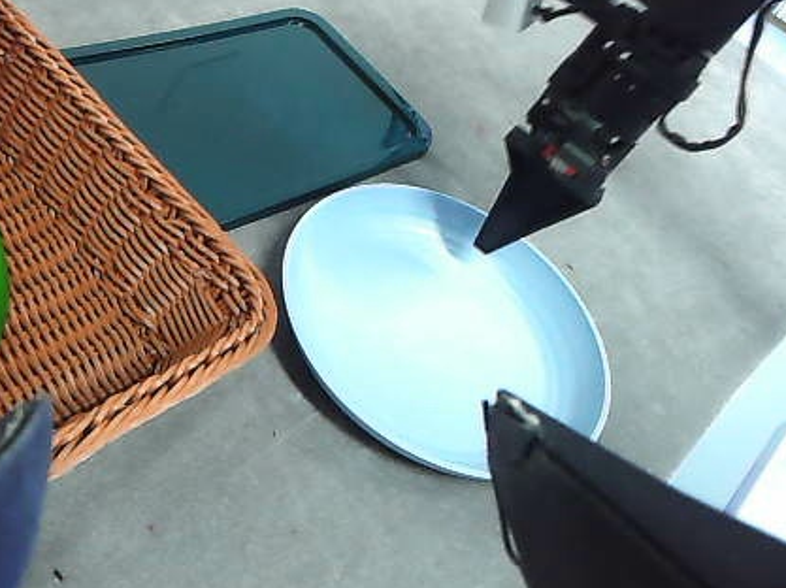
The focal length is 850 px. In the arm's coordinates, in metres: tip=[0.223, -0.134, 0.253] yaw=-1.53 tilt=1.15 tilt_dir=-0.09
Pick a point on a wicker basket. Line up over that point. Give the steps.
Wicker basket: at (138, 304)
Where the gripper would land: below the image
Error right in the image ≈ -0.005 m
Error up in the image ≈ 0.207 m
Image right, in the arm's axes = (cos(yaw), sin(yaw)) = (cos(-1.53), sin(-1.53)) = (0.041, -0.999)
Image up, in the arm's axes = (-sin(yaw), cos(yaw)) = (0.999, 0.041)
Move = error right · image right + error up · image up = -0.005 · (0.041, -0.999) + 0.207 · (0.999, 0.041) = (0.207, 0.013) m
Goal = tip + move = (0.223, -0.134) + (0.207, 0.013) = (0.430, -0.121) m
Length of the move = √(0.207² + 0.013²) = 0.207 m
Lined up to begin with (within 0.02 m)? 0.207 ≥ 0.02, so no
